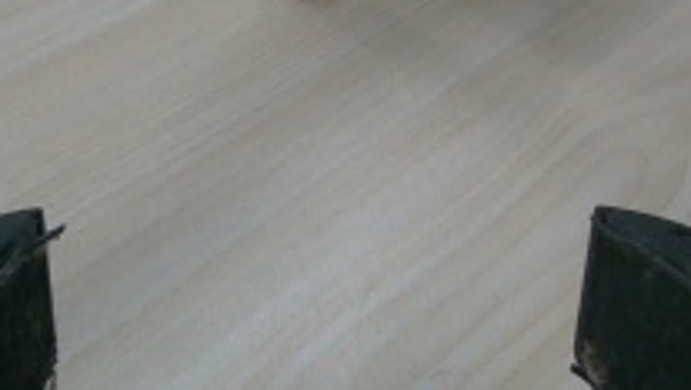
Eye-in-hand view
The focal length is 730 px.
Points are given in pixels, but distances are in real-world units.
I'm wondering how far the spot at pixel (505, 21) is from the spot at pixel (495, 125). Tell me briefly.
Looks like 0.046m.

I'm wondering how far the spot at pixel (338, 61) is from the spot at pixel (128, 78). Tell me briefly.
Looks like 0.058m.

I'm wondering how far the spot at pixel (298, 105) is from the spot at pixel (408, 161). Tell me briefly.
Looks like 0.033m.

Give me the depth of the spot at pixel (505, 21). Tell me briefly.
Around 0.226m.

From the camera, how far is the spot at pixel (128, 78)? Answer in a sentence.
The depth is 0.190m.

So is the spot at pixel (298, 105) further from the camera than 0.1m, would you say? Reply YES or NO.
YES.

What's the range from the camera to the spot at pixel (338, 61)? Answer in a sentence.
The spot at pixel (338, 61) sits about 0.205m away.

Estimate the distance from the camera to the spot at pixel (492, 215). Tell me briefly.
Roughly 0.177m.

